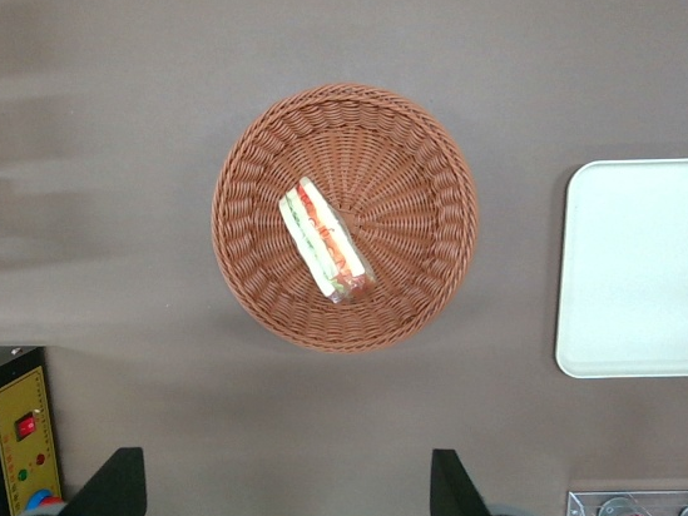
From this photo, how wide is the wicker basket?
roughly 29.0cm
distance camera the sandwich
roughly 49.8cm
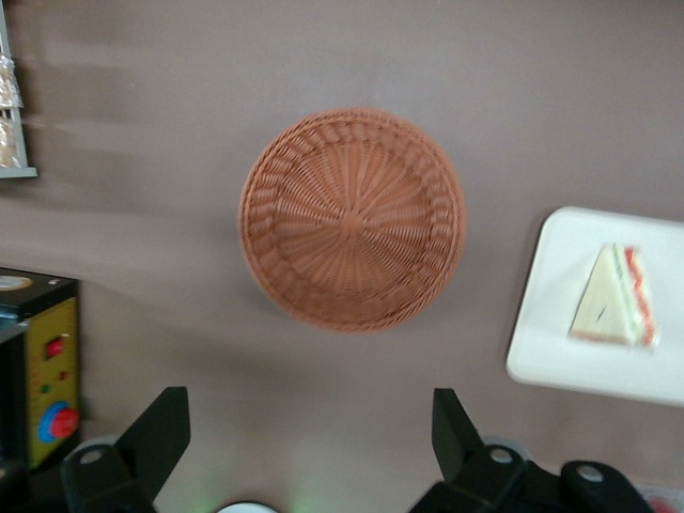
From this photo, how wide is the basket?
roughly 29.0cm
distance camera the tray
roughly 61.4cm
